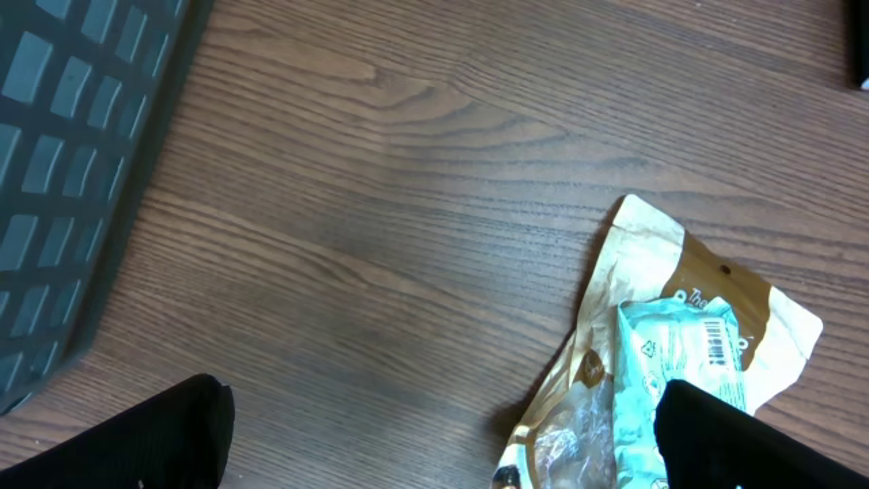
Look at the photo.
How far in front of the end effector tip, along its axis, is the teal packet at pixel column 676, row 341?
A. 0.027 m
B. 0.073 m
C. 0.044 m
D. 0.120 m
D

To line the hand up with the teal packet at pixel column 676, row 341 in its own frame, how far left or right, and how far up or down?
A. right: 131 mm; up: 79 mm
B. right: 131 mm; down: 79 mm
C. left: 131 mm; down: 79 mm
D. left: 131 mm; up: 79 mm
B

